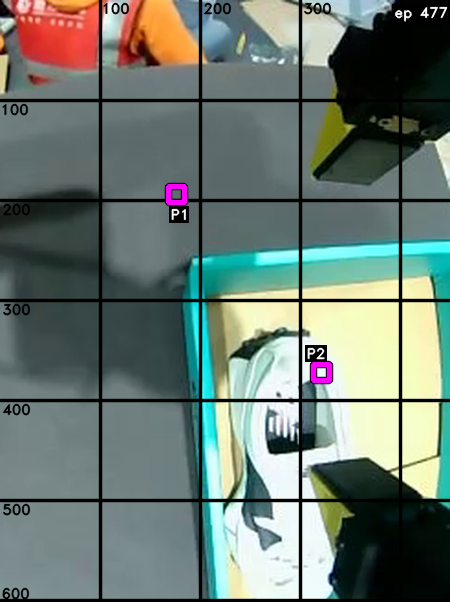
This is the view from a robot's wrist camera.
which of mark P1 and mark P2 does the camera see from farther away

Mark P1 is more distant.

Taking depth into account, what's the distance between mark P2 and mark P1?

That's roughly 226 millimetres.

